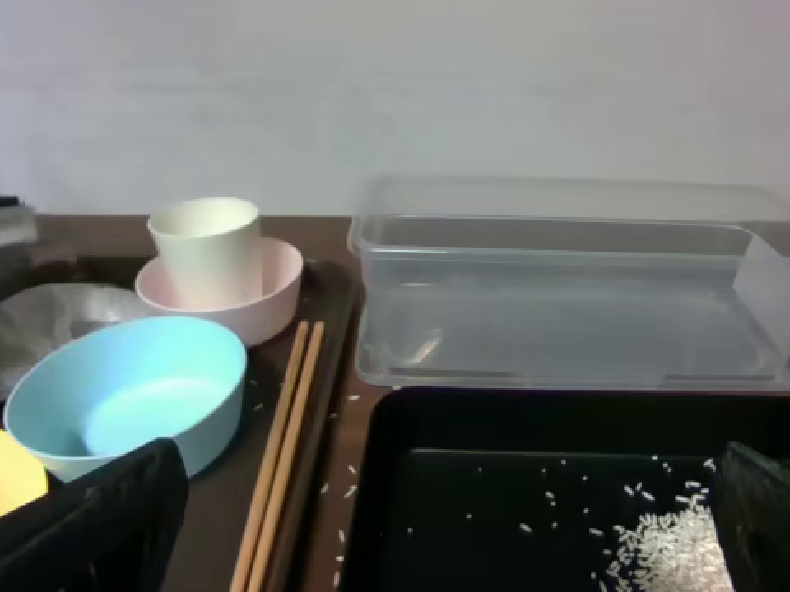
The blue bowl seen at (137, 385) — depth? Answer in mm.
341
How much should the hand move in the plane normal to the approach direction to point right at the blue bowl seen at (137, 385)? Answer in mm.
197 left / 125 down
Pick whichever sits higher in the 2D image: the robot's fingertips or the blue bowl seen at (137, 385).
the blue bowl seen at (137, 385)
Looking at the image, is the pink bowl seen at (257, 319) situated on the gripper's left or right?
left
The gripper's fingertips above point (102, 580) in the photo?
yes
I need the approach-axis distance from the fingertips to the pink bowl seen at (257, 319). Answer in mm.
266
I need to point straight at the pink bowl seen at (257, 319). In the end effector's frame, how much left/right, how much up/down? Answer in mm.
133 left / 104 down
